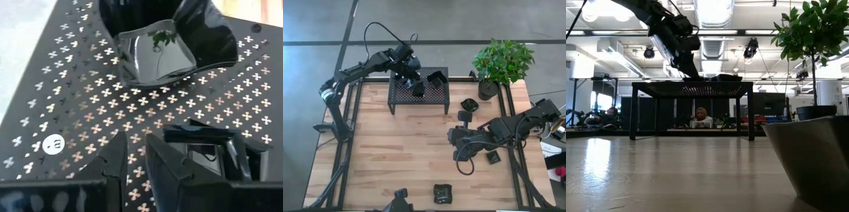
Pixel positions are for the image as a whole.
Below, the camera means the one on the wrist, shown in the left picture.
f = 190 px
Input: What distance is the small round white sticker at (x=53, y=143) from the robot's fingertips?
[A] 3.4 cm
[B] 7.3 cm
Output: [B]
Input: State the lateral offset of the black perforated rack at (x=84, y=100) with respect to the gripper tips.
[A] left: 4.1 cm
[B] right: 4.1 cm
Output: [A]
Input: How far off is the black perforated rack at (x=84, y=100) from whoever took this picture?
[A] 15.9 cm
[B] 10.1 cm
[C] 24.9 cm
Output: [A]
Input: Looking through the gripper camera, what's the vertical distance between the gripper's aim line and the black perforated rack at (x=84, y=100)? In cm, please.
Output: Up: 0.7 cm.
